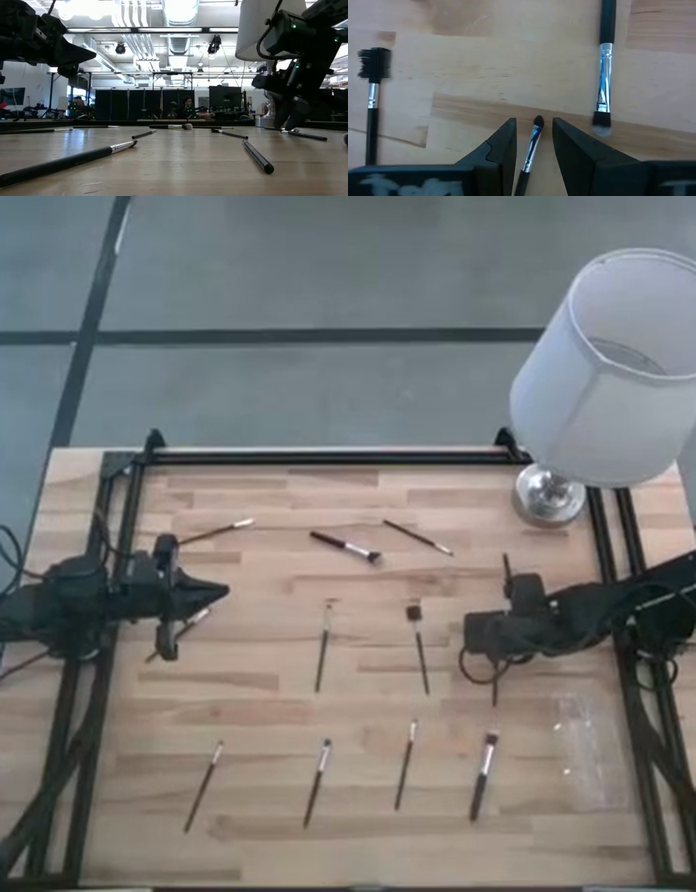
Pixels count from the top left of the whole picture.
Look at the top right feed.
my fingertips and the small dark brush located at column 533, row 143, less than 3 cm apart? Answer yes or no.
yes

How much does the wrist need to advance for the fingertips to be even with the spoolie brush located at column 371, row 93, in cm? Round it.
approx. 4 cm

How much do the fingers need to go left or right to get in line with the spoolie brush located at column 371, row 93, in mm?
left 136 mm

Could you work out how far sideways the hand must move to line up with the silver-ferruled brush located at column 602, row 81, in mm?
right 39 mm

